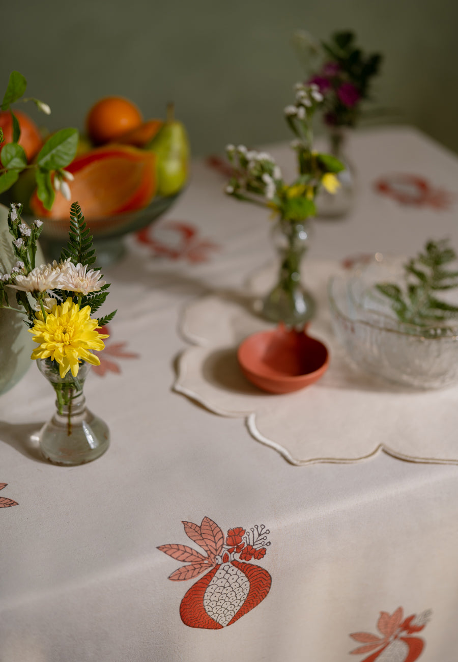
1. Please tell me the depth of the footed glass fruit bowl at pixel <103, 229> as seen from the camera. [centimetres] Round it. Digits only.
111
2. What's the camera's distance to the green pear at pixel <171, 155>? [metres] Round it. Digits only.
1.17
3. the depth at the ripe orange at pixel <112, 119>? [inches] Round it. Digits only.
48
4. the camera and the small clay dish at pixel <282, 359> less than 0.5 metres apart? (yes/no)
No.
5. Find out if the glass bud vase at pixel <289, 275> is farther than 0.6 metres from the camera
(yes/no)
Yes.
